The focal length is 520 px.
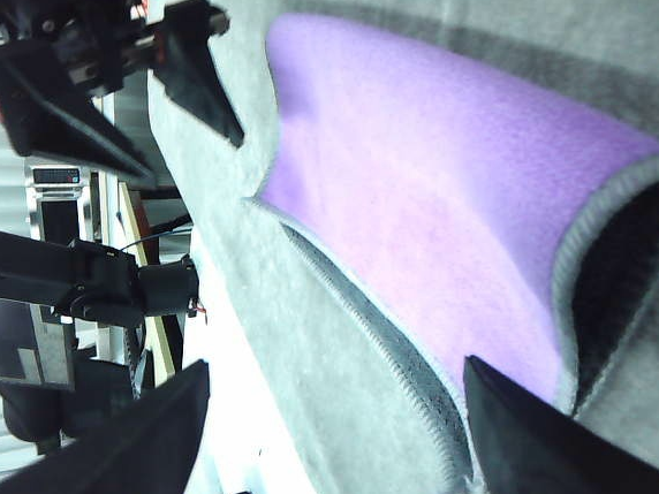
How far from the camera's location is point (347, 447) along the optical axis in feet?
0.930

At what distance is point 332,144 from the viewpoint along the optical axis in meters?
0.249

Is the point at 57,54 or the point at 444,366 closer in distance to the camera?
the point at 444,366

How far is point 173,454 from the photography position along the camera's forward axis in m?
0.101

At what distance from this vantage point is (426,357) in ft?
0.650

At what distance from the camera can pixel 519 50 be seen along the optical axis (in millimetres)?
159

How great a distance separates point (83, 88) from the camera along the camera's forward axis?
253 millimetres

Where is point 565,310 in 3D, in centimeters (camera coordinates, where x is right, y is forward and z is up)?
(5.8, 12.9, -1.6)

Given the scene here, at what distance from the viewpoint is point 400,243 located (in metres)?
0.209

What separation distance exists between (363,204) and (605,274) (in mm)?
115

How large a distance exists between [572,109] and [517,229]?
0.105 ft

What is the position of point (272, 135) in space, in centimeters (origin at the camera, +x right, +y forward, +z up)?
(-3.9, 35.6, 7.6)

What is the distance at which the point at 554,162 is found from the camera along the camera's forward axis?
0.407 ft

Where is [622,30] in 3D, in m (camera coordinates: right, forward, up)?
(0.073, 0.129, 0.054)

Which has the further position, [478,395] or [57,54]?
[57,54]

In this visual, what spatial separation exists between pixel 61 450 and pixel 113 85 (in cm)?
22.3

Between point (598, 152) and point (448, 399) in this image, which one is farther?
point (448, 399)

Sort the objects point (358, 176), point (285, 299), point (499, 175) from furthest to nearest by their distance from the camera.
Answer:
point (285, 299) > point (358, 176) > point (499, 175)

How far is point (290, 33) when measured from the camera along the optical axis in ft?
0.827

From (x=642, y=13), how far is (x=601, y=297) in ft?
0.231

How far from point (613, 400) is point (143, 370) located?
106.4 centimetres

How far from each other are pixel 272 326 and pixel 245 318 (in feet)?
0.226

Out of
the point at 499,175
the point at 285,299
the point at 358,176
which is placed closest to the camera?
the point at 499,175
